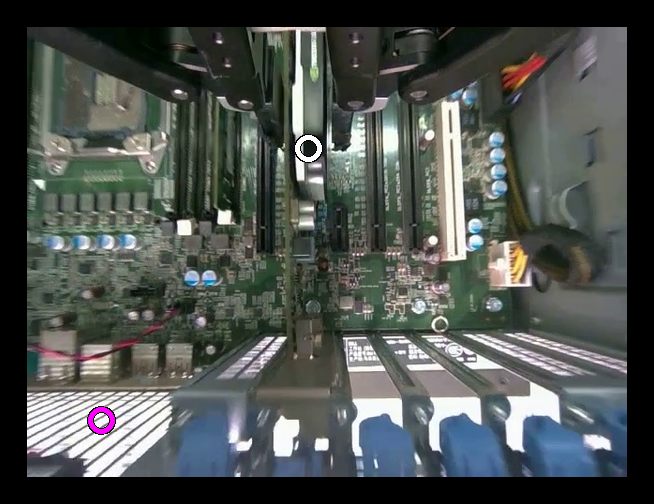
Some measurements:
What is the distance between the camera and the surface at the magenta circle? 13.1 cm
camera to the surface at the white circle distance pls 12.6 cm
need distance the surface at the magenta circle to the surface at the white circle 12.2 cm
